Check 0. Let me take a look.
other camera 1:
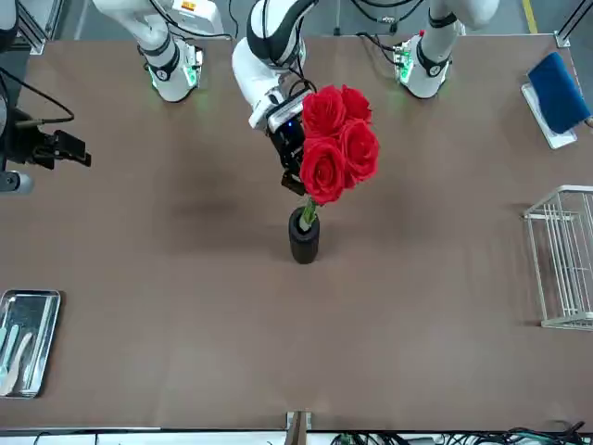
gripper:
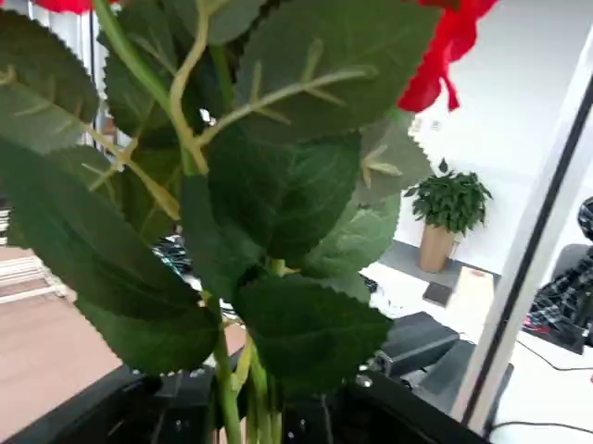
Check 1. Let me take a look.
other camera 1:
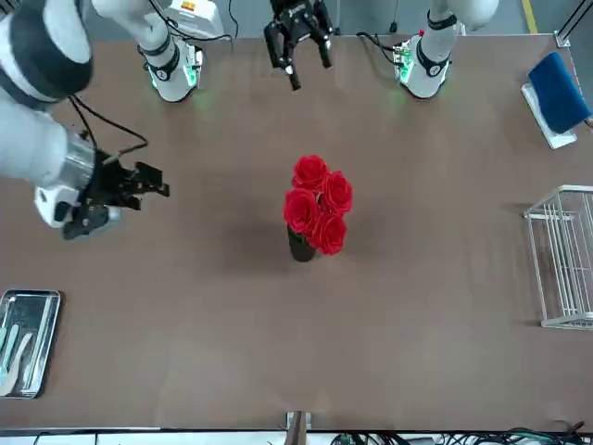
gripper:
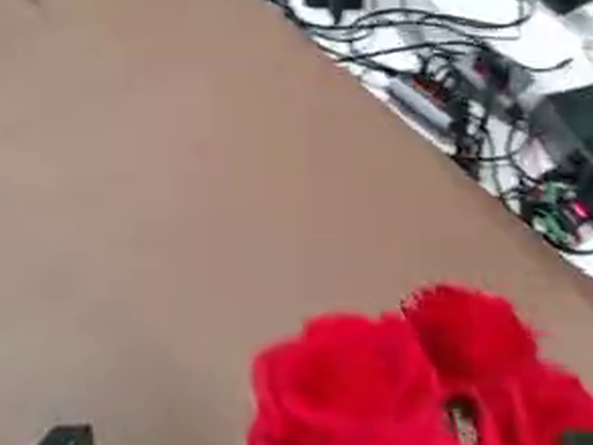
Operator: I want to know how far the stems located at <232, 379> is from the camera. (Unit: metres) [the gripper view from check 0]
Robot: 0.10
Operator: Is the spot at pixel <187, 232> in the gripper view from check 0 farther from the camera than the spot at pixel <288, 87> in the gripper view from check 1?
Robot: No
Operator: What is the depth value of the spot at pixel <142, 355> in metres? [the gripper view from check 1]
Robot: 0.74
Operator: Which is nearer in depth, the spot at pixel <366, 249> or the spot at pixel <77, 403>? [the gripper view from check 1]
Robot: spot at pixel <77, 403>
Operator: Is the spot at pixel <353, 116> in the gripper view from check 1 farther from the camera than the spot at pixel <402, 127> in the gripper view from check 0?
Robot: Yes
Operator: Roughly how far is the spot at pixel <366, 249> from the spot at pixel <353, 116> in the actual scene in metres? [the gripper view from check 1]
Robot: 0.19
